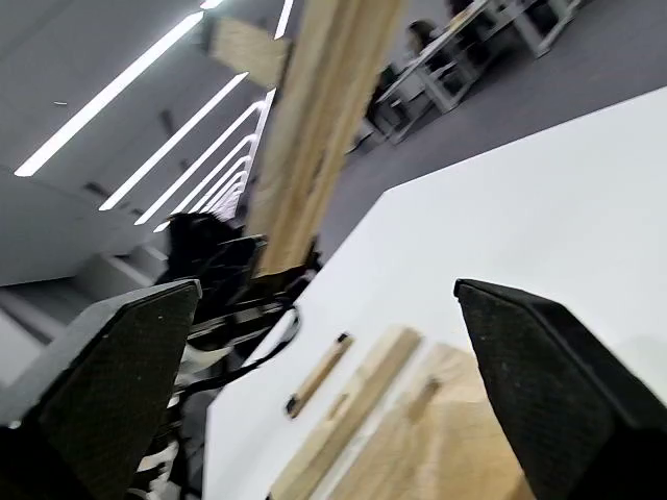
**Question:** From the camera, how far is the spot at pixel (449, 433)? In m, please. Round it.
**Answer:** ~0.20 meters

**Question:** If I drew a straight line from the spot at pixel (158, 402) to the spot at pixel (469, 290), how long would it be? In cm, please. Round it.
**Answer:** ~9 centimeters

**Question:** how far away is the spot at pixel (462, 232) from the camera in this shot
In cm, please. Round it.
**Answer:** ~41 centimeters

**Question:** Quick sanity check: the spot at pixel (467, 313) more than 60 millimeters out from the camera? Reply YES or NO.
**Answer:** YES

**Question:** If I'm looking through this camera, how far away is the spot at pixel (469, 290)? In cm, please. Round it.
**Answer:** ~9 centimeters

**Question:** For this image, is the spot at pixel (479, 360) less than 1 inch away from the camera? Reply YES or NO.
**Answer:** NO

